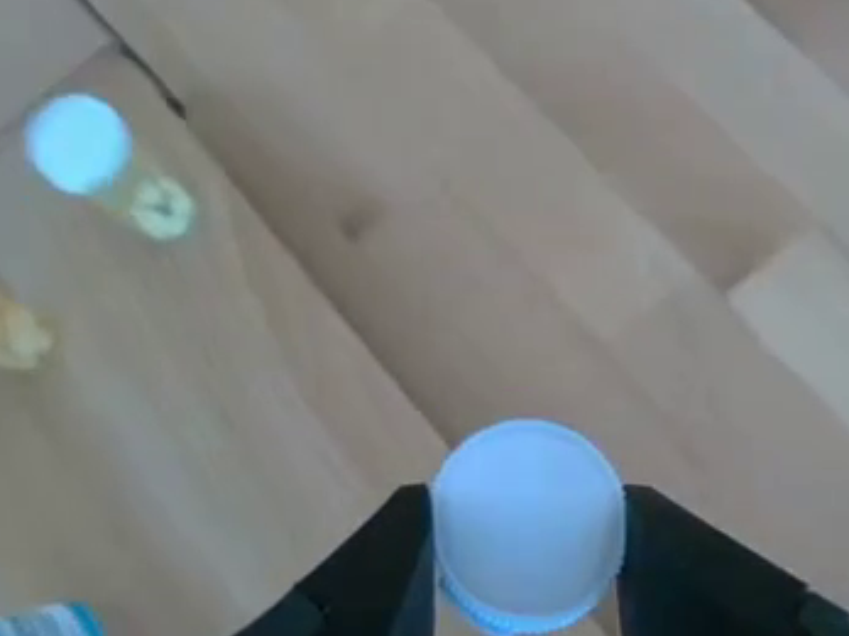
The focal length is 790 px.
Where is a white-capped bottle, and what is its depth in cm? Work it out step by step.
Pixel: (527, 524)
Edge pixels: (528, 419), (528, 634)
Size in pixels = 634 - 419 = 215 px
Physical size ≈ 2.7 cm
Distance from the camera = focal length · physical size / size in pixels = 790 · 2.7 / 215 = 9.9 cm
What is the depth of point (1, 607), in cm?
26.1
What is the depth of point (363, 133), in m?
0.327
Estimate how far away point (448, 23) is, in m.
0.331
